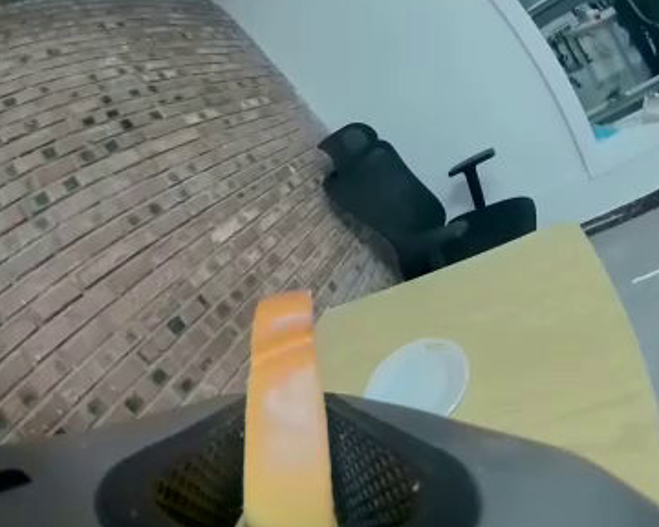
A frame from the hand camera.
- viewer distance to the plate near column 420, row 377 (cm): 36
- depth at pixel column 297, row 251 (cm): 103
- pixel column 381, row 302 z-depth (cm): 61
- point-to-point distance the plate near column 420, row 377–pixel column 330, row 83 (cm): 154
